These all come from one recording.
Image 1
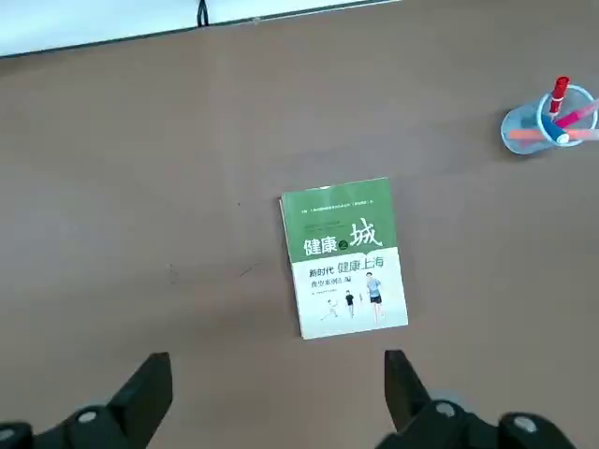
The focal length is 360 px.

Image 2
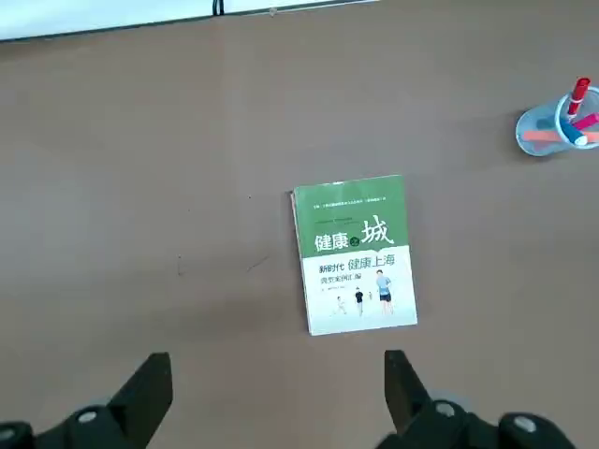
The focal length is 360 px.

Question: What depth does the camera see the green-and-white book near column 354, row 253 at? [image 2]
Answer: approximately 57.9 centimetres

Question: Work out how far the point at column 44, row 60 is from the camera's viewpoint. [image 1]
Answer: approximately 60.5 centimetres

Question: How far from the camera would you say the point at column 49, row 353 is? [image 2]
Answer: approximately 61.1 centimetres

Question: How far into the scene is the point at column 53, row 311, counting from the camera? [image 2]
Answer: approximately 60.9 centimetres

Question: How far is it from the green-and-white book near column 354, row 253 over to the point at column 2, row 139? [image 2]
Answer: approximately 61.0 centimetres

